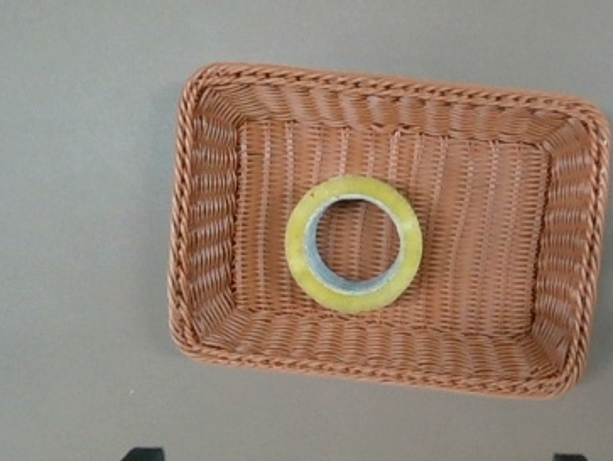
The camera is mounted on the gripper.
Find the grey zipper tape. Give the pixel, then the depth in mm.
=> I can't see the grey zipper tape here.
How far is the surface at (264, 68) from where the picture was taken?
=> 531 mm
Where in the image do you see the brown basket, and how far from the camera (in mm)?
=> (203, 237), 573 mm
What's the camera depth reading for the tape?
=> 586 mm
